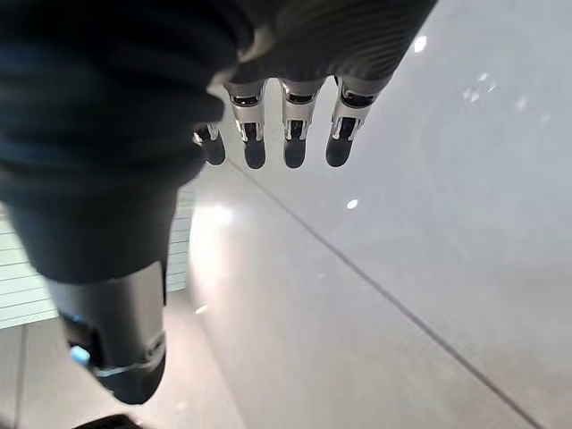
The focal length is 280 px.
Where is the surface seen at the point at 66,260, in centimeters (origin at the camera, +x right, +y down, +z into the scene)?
(-4.0, 0.6, 5.5)

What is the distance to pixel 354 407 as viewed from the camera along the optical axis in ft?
1.894

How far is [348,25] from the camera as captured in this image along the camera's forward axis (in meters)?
0.071

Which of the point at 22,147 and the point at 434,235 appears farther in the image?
the point at 434,235

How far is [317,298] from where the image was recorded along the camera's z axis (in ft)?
2.094

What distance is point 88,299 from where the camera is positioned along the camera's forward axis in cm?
6.1

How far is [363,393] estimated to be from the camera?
1.834 ft

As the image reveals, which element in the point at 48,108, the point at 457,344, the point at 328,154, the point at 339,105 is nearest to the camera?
the point at 48,108

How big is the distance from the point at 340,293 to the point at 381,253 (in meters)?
0.131

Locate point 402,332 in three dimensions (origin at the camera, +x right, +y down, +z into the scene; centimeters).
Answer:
(22.6, 18.0, 48.7)

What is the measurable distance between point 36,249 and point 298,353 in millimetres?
735

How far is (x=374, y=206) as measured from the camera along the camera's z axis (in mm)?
504

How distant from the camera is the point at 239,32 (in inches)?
2.47

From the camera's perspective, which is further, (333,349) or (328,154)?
(333,349)

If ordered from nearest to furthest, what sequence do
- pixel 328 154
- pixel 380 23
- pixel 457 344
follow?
pixel 380 23 < pixel 328 154 < pixel 457 344

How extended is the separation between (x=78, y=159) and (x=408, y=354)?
0.559m

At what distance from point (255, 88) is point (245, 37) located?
61 mm

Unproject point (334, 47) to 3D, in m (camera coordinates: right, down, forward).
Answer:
(0.018, -0.050, 0.079)

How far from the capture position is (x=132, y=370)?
7.6cm

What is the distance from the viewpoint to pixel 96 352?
69mm

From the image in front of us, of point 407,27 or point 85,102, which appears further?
point 407,27

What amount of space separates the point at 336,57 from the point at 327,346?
0.634 m

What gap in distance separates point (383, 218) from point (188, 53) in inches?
19.25
